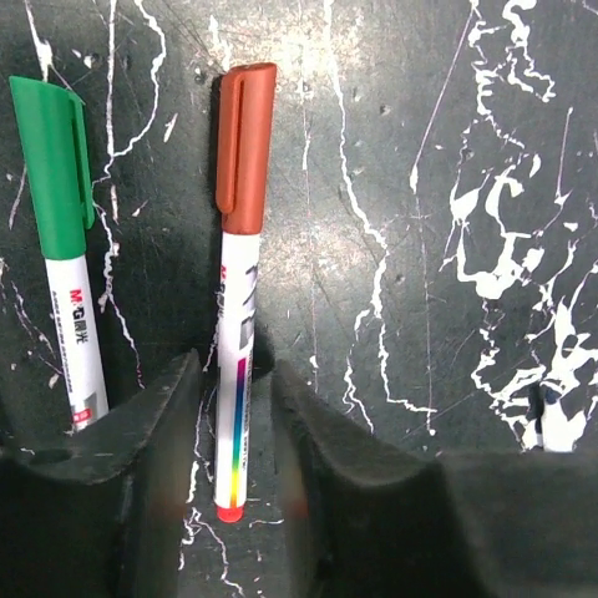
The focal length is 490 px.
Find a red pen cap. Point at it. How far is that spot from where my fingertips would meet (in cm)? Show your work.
Where the fingertips would meet: pixel (232, 364), depth ~ 14.9 cm
Red pen cap: pixel (248, 86), depth ~ 11.3 cm
Forward = object depth - fingertip depth = 11.3 - 14.9 = -3.6 cm
Right of the fingertips ~ 0.4 cm
Down from the fingertips ~ -6.9 cm
Straight-line distance = sqrt(forward**2 + right**2 + down**2) = sqrt((-3.6)**2 + 0.4**2 + (-6.9)**2) = 7.8 cm
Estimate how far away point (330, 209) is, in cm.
13.9
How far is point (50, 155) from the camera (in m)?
0.111
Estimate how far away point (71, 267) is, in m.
0.123
